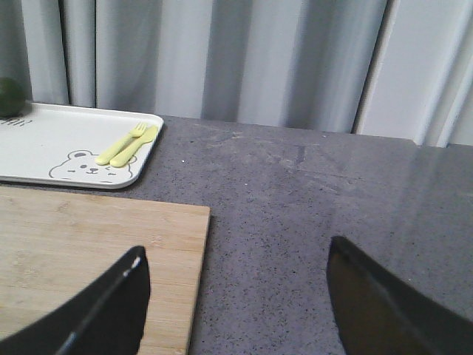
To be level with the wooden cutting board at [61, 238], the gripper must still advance 24 cm.
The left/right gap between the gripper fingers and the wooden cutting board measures 19 cm left.
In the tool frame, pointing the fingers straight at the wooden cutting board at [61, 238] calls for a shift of 19 cm left and 13 cm down.
